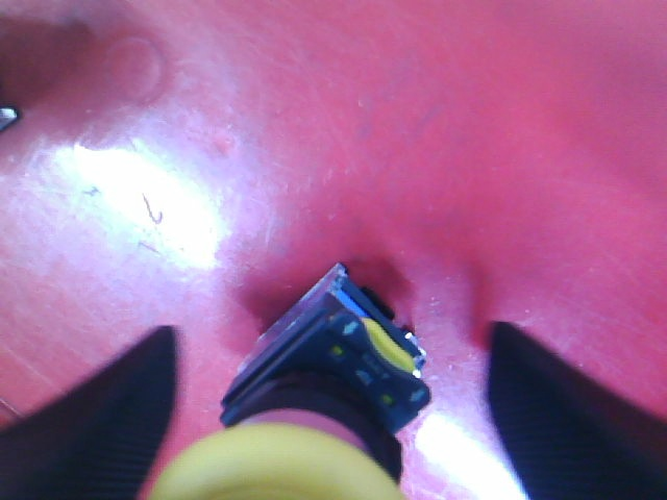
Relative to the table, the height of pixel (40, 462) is 72 millimeters.
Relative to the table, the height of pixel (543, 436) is 41 millimeters.
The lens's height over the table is 133 millimeters.
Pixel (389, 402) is 38 millimeters above the table.
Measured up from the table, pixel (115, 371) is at 44 millimeters.
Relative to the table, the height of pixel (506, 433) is 27 millimeters.
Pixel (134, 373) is 45 millimeters above the table.
